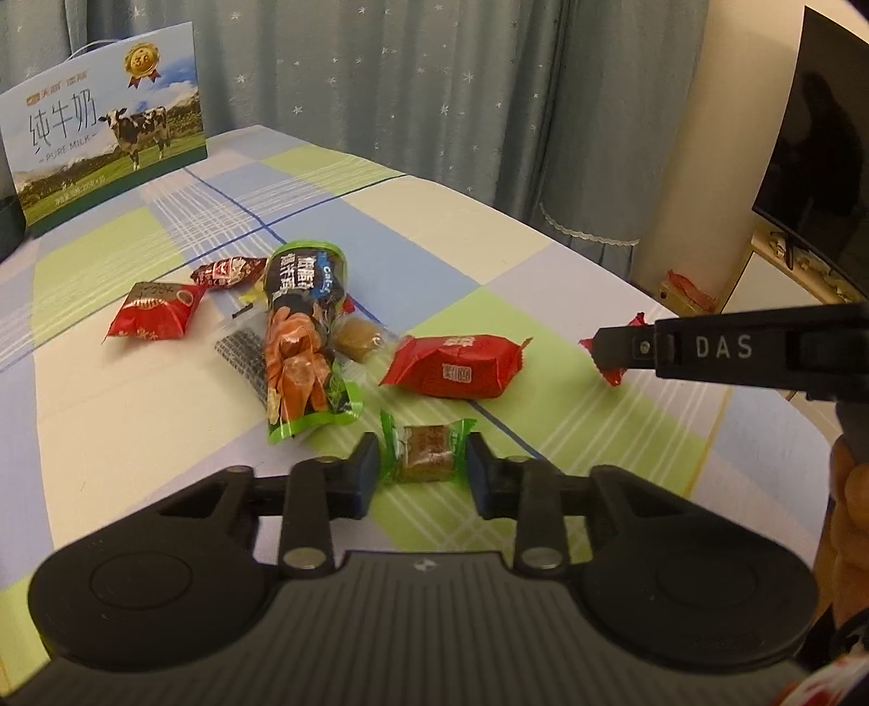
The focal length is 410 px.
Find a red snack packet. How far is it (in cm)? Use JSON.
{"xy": [451, 366], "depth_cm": 18.2}
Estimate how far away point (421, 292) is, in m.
0.258
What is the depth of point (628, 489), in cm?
8.2
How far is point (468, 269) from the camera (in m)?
0.280
